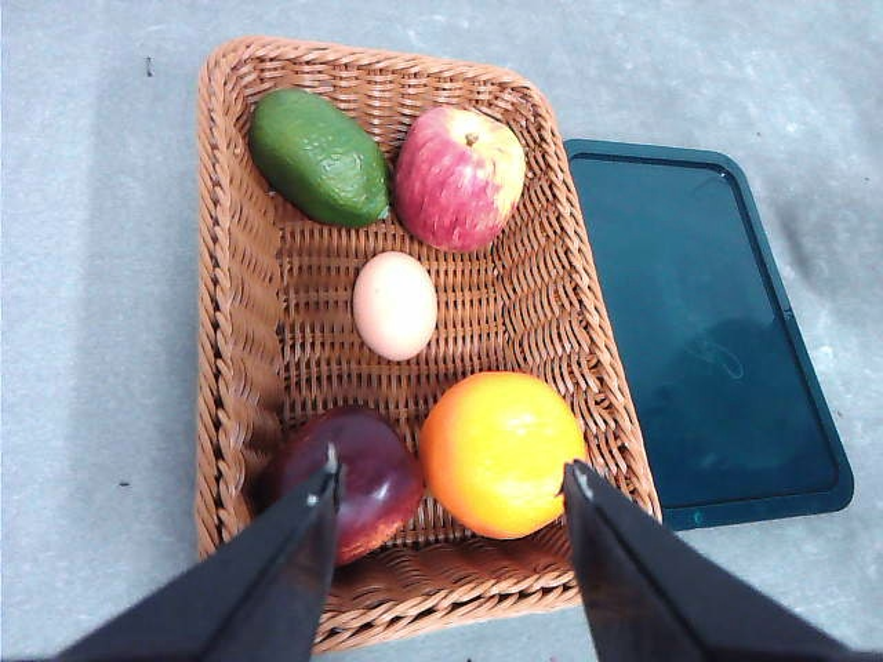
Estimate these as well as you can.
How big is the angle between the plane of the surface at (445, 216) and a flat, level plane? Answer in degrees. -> 77
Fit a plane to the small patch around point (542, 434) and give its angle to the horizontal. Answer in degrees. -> 2
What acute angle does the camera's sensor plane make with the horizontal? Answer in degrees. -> 28
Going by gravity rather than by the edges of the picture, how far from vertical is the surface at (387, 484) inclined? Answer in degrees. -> 70
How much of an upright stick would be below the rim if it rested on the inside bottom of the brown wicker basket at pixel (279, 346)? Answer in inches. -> 2.2
